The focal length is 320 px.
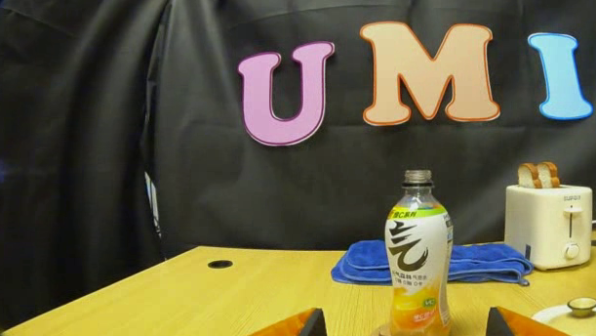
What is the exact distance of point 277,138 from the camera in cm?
82.7

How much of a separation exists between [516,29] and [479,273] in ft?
2.561

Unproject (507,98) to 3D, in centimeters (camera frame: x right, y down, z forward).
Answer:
(52.2, -21.6, 65.1)

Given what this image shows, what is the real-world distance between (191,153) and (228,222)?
23.1cm

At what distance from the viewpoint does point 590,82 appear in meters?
0.543

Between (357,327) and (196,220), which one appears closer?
(357,327)

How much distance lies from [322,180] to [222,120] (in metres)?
0.347

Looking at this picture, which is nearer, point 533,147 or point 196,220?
point 533,147

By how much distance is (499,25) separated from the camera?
26.38 inches

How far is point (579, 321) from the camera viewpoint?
0.143 m

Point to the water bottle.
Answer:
(417, 263)

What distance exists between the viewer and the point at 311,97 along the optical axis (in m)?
0.803

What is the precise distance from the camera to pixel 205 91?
0.874m

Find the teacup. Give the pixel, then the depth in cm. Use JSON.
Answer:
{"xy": [585, 320], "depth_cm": 13.9}

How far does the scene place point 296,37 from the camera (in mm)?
848

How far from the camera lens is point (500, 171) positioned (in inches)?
25.62

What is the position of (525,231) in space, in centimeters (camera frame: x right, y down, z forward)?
(38.9, 13.1, 42.9)

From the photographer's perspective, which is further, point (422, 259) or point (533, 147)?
point (533, 147)

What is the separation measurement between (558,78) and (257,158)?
866mm
